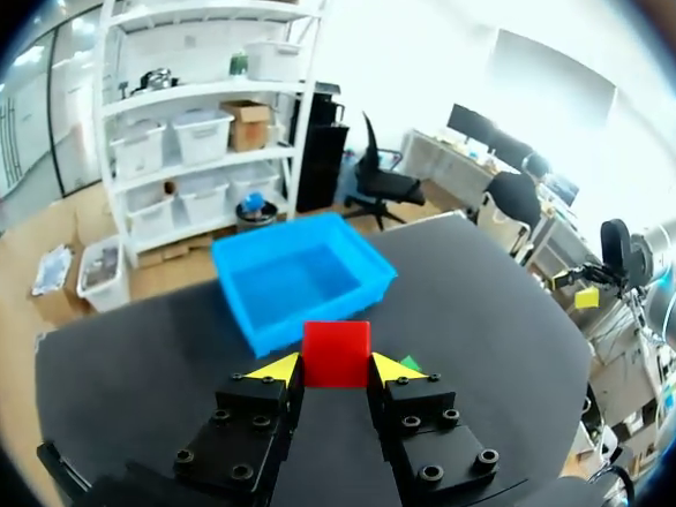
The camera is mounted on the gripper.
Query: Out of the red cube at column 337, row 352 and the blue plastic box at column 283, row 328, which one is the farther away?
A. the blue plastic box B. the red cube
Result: A. the blue plastic box
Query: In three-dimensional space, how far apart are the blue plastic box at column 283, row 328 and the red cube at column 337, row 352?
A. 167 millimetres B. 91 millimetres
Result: A. 167 millimetres
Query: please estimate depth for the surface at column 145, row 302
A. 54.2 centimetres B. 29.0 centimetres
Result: B. 29.0 centimetres
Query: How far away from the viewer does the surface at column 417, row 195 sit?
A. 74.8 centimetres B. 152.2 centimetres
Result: B. 152.2 centimetres
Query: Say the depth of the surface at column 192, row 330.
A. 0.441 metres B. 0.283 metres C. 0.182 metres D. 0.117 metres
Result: B. 0.283 metres
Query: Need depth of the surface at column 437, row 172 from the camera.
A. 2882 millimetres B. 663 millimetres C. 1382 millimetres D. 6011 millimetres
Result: A. 2882 millimetres
